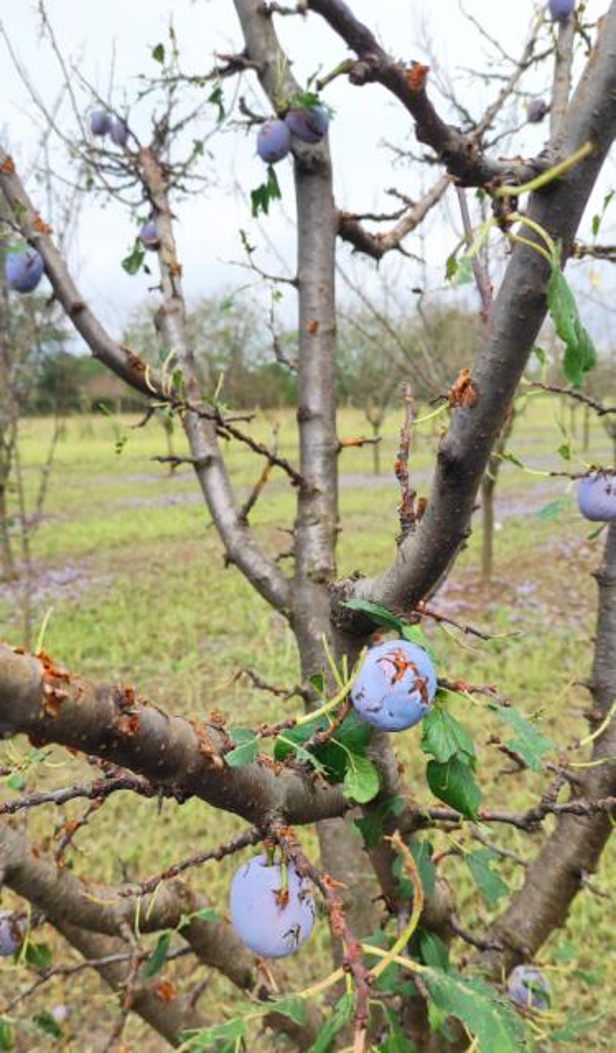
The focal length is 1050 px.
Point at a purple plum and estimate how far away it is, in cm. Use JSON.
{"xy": [270, 907], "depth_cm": 52.1}
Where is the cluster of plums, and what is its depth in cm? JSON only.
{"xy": [289, 127], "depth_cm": 82.0}
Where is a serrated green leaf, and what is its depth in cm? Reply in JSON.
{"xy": [455, 785], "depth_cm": 48.8}
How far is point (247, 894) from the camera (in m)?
0.528
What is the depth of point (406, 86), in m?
0.448
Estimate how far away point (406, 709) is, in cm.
46.4
